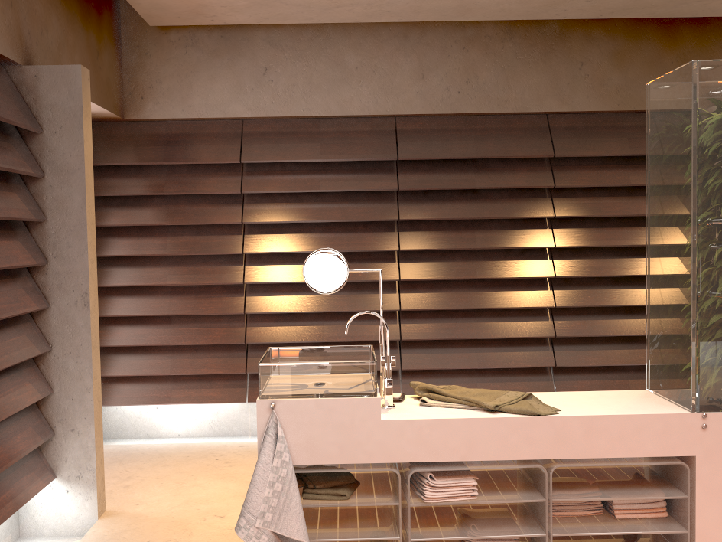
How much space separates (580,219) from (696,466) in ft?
7.41

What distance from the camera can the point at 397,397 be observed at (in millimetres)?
2595

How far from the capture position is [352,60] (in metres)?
4.27

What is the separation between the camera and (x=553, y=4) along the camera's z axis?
3.79 metres

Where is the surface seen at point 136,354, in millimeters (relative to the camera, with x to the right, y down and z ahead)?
(-1436, 535, 4318)

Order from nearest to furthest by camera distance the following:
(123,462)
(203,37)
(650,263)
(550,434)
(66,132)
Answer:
(550,434) → (650,263) → (66,132) → (123,462) → (203,37)

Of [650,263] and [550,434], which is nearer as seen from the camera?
[550,434]

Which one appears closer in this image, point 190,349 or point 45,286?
point 45,286

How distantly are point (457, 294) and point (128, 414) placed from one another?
230 centimetres

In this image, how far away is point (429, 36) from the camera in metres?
4.27

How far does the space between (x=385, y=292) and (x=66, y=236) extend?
2.03 metres

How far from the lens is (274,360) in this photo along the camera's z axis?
265 cm

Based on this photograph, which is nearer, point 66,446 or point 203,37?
point 66,446

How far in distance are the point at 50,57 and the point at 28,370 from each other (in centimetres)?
146

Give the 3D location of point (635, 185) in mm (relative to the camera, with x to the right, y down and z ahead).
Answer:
(1729, -537, 4294)

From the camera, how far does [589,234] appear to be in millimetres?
4328

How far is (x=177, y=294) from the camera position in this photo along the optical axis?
431 centimetres

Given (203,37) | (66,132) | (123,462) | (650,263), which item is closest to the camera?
(650,263)

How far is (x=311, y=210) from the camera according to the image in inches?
168

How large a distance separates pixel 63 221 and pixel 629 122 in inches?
135

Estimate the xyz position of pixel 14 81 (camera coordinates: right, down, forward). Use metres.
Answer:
(-1.50, -0.82, 2.90)

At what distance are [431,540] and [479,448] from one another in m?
0.36

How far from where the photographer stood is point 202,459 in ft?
12.5
